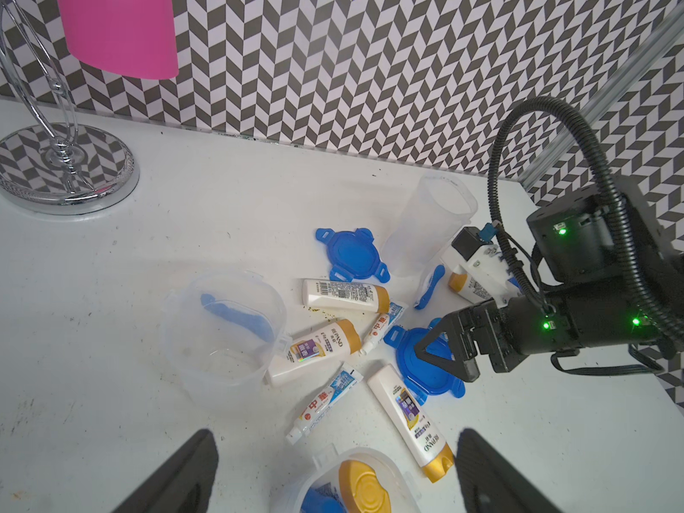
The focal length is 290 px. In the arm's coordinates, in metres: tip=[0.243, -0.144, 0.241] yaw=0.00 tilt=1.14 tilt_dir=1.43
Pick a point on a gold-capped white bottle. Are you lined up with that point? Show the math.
Gold-capped white bottle: pixel (364, 486)
Going straight down, the gripper lands at: (249, 482)
Error right in the picture ≈ 0.063 m
Error up in the picture ≈ -0.006 m
Picture right, in the arm's axes = (cos(yaw), sin(yaw)) = (cos(0.00), sin(0.00)) = (1.000, 0.000)
Picture up, in the arm's axes = (-sin(yaw), cos(yaw)) = (0.000, 1.000)
Move = error right * picture right + error up * picture up = 0.063 * (1.000, 0.000) + (-0.006) * (0.000, 1.000) = (0.063, -0.006) m
Goal = tip + move = (0.243, -0.144) + (0.063, -0.006) = (0.306, -0.150) m
Distance to move = sqrt(0.063^2 + (-0.006)^2) = 0.063 m
Lined up (within 0.02 m)? 0.063 >= 0.02, so no
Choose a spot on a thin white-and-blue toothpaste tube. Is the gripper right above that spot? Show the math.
Thin white-and-blue toothpaste tube: pixel (323, 401)
Going straight down, the gripper lands at: (249, 482)
Error right in the picture ≈ 0.068 m
Error up in the picture ≈ 0.069 m
Picture right, in the arm's axes = (cos(yaw), sin(yaw)) = (cos(0.00), sin(0.00)) = (1.000, 0.000)
Picture up, in the arm's axes = (-sin(yaw), cos(yaw)) = (0.000, 1.000)
Move = error right * picture right + error up * picture up = 0.068 * (1.000, 0.000) + 0.069 * (0.000, 1.000) = (0.068, 0.069) m
Goal = tip + move = (0.243, -0.144) + (0.068, 0.069) = (0.311, -0.075) m
Distance to move = sqrt(0.068^2 + 0.069^2) = 0.097 m
Lined up (within 0.02 m)? 0.097 >= 0.02, so no
